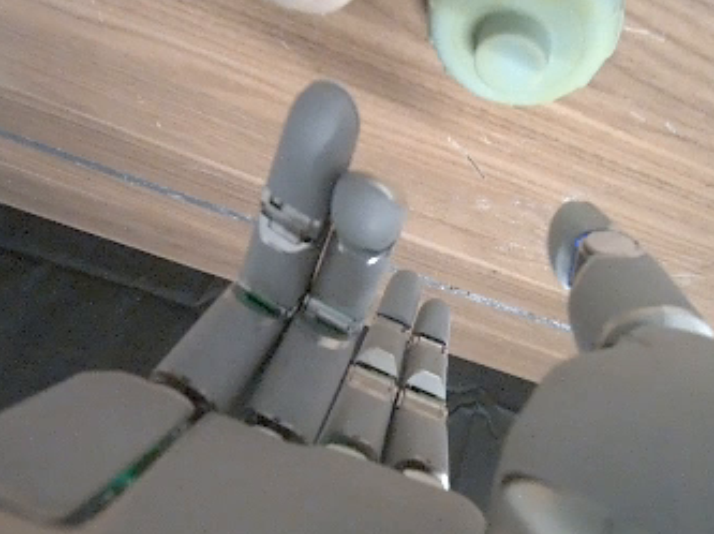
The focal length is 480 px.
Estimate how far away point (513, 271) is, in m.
0.380
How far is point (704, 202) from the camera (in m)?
0.240
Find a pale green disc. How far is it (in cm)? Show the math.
Location: (524, 9)
Edges: (429, 18), (622, 18)
Span in pixels = 622 − 429 = 193 px
Physical span ≈ 6.1 cm
Distance from the camera = focal length × physical span ÷ span in pixels = 480 × 6.1 ÷ 193 = 15.2 cm
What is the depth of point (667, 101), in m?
0.190
